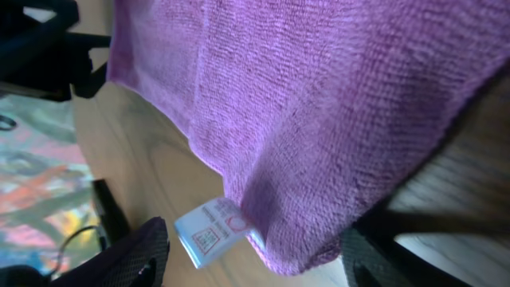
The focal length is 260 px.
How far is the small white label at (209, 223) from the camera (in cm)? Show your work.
Actual span ≈ 2.1 cm
Opposite edges: (199, 205), (226, 250)
Span in pixels = sqrt((226 - 199)^2 + (250 - 205)^2) = 52 px
Distance = focal length * actual span / span in pixels = 260 * 2.1 / 52 = 10.5 cm
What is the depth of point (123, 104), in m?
0.30
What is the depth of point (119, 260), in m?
0.06
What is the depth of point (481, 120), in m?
0.06
